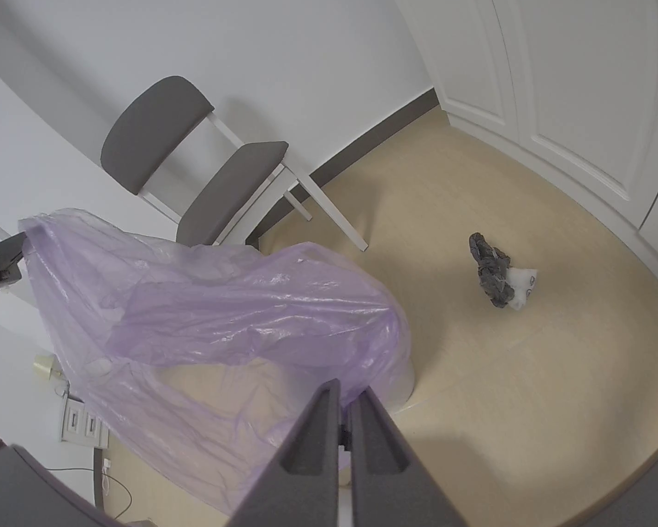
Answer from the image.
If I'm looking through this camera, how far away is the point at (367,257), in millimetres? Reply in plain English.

The point at (367,257) has a depth from the camera of 772 millimetres.

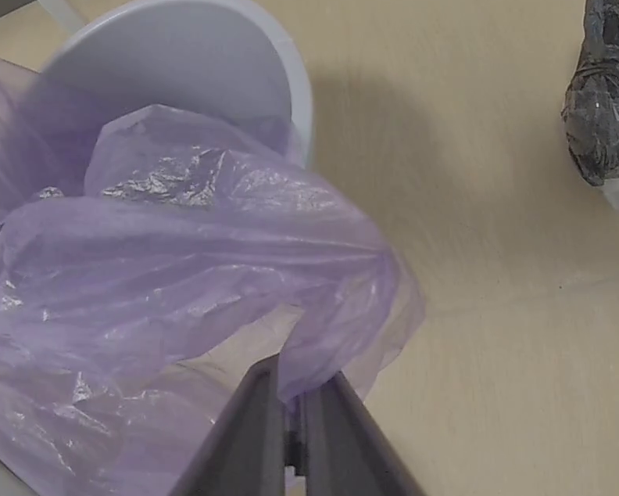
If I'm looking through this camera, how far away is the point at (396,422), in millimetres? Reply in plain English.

The point at (396,422) has a depth from the camera of 359 millimetres.

